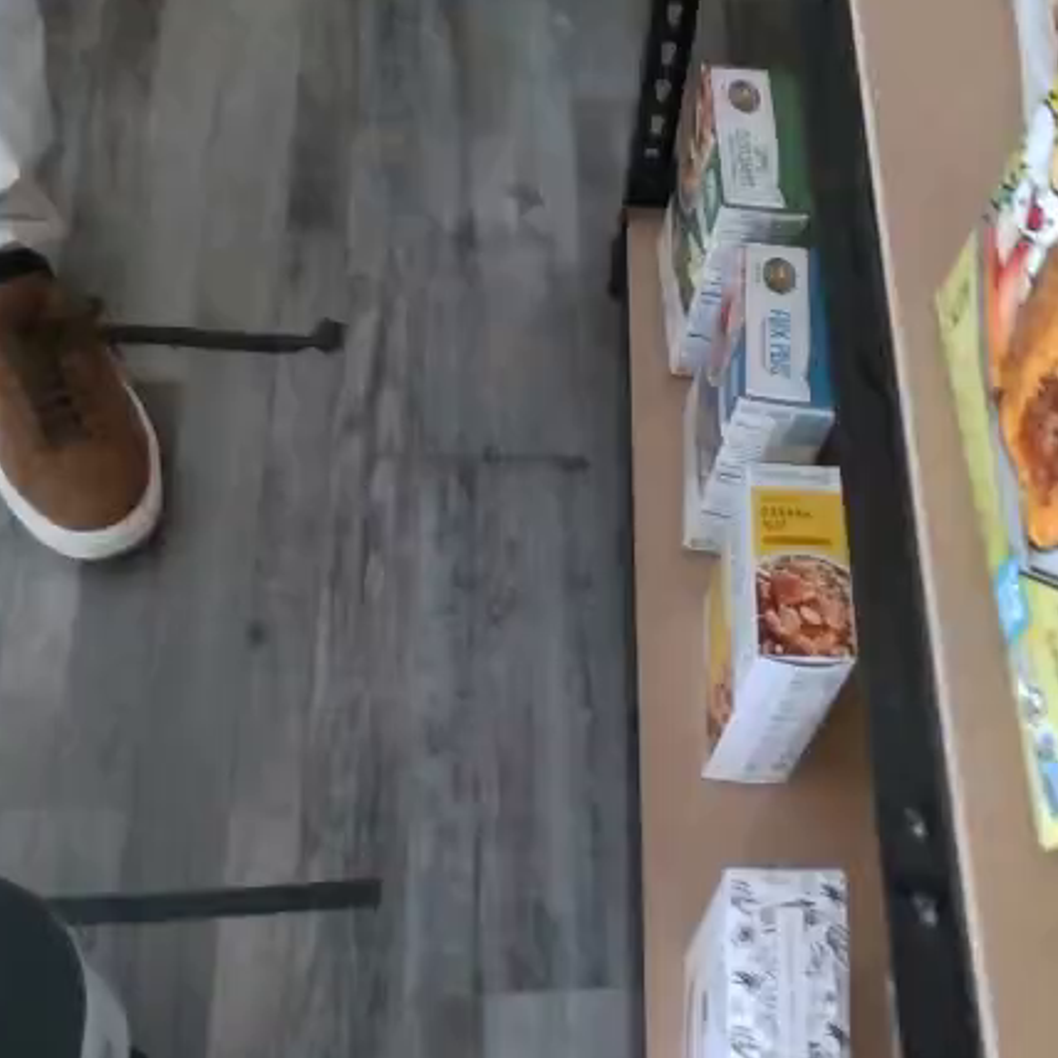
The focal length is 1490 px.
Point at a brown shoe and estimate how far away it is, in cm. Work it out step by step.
Pixel: (68, 432)
Endpoints: (5, 281), (113, 553)
Size in pixels = √((113 - 5)² + (553 - 281)²) = 293 px
Real size ≈ 22.3 cm
Depth = focal length · real size / size in pixels = 1490 · 22.3 / 293 = 113.4 cm
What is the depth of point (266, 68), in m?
1.379
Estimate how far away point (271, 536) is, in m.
1.137
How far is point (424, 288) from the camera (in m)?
1.275
